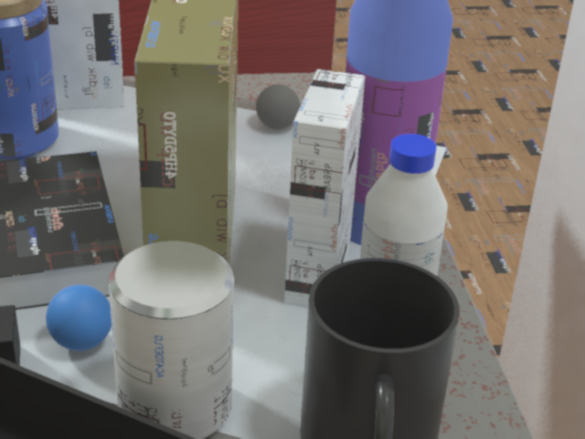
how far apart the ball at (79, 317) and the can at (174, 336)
12.1 centimetres

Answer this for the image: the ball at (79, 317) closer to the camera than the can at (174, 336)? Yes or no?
no

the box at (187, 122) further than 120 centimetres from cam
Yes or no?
no

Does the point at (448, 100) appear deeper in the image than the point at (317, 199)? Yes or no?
yes

